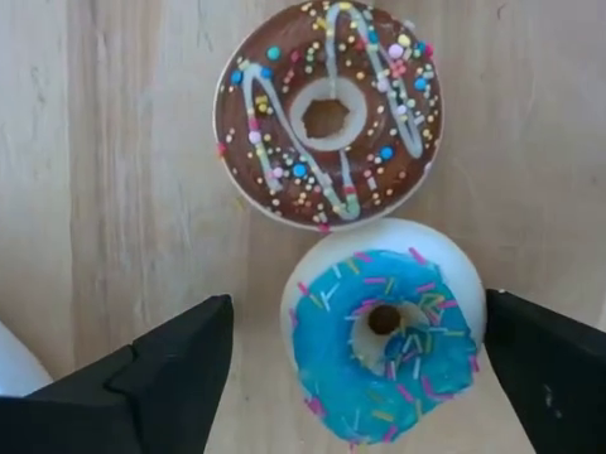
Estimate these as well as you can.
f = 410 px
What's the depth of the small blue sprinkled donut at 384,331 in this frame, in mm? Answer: 101 mm
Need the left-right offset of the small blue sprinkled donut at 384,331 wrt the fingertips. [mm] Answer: Right 6 mm
